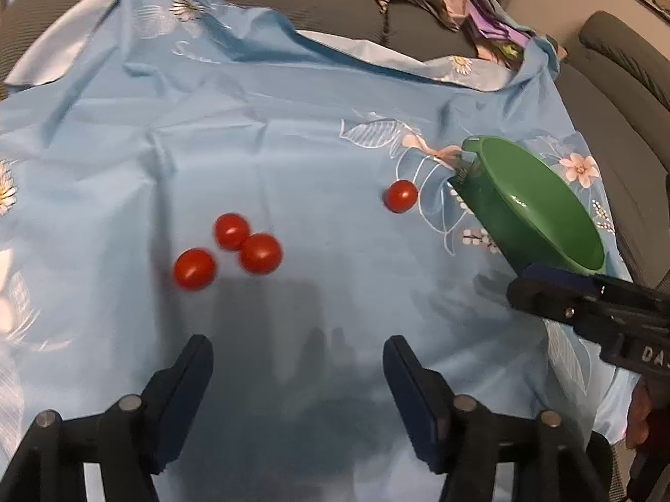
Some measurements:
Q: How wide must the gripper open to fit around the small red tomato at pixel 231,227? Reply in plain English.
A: Just about 2.5 cm.
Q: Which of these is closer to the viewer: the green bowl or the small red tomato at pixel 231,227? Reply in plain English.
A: The small red tomato is nearer.
